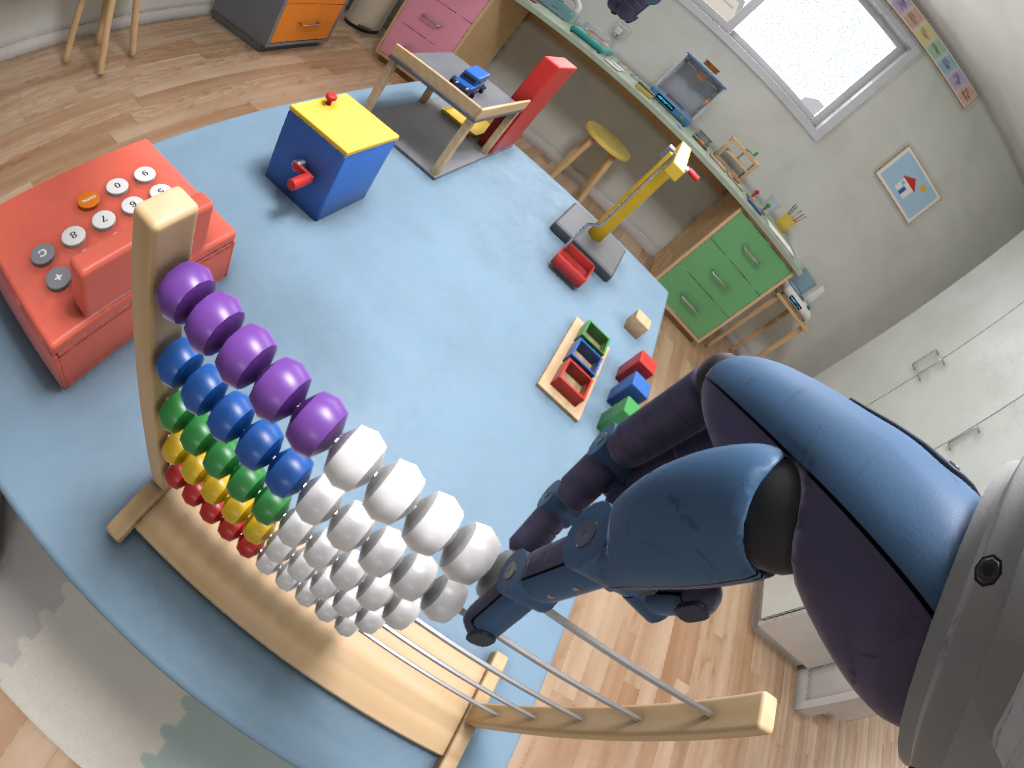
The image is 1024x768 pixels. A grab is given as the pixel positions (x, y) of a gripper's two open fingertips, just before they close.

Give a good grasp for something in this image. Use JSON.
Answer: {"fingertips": [[548, 357], [591, 397]]}

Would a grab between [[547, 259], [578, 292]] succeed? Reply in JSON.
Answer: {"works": true}

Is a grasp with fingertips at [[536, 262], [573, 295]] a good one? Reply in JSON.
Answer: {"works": false, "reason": "misses"}

